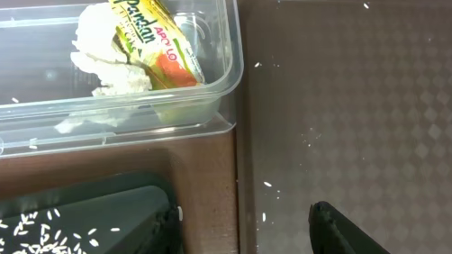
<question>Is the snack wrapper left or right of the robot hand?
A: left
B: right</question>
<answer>A</answer>
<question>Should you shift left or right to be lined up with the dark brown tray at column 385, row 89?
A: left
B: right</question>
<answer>B</answer>
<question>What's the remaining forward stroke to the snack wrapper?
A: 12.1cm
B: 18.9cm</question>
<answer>B</answer>
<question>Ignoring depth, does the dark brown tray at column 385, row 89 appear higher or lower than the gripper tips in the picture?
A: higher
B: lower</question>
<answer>A</answer>
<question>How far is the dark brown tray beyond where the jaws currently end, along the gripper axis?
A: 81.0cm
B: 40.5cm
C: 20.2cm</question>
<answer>C</answer>
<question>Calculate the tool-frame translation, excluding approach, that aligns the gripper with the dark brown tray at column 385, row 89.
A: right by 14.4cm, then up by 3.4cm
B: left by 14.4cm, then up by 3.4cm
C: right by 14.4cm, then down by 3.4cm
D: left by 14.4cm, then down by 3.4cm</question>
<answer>C</answer>
